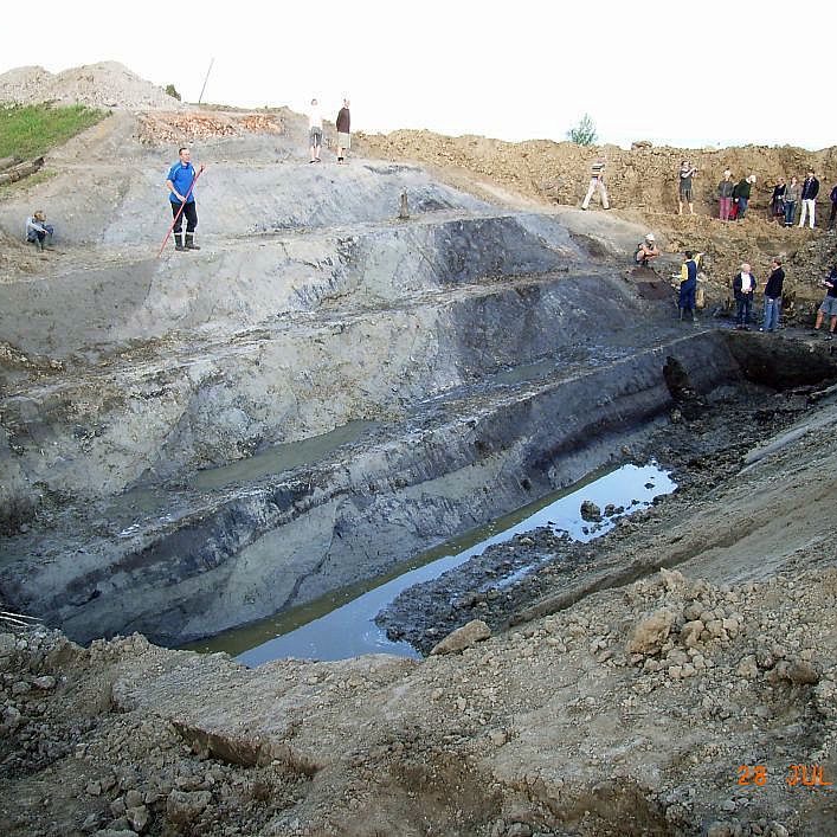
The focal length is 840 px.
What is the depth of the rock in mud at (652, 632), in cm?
448.4
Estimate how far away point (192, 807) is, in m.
4.301
